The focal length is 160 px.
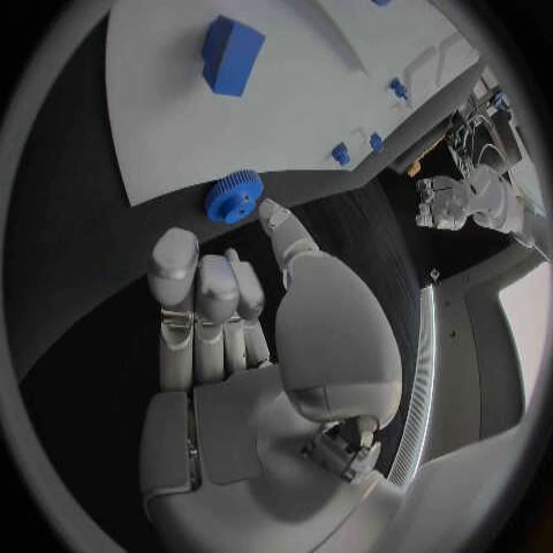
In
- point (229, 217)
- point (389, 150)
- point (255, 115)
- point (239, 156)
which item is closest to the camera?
point (255, 115)

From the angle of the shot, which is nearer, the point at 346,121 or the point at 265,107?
the point at 265,107

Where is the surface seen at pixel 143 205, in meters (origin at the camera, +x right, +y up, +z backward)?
(-0.097, 0.043, -0.089)

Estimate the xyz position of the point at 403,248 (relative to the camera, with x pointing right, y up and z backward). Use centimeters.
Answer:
(180.9, 29.7, -163.5)

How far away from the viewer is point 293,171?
0.18m

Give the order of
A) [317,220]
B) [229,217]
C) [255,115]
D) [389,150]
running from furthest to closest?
[317,220], [389,150], [229,217], [255,115]

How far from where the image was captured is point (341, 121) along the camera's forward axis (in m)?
0.12

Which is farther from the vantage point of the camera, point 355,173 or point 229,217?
point 355,173

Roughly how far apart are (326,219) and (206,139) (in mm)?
1004

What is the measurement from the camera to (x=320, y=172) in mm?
228

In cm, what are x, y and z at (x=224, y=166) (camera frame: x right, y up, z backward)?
(-3.8, 7.0, -10.9)

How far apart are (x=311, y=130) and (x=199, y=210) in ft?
0.42

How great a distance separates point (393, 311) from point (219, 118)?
154.1cm

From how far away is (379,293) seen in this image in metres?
1.04

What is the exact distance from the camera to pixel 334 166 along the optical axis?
225 mm

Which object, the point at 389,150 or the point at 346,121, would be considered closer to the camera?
the point at 346,121

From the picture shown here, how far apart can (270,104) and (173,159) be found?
68mm

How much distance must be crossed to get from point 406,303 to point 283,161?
73.10 inches

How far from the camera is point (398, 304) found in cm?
116.3

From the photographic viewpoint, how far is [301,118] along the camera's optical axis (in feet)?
0.33

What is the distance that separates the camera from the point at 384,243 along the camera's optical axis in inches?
51.85

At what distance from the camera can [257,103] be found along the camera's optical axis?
7.3cm

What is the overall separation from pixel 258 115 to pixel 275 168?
0.07m
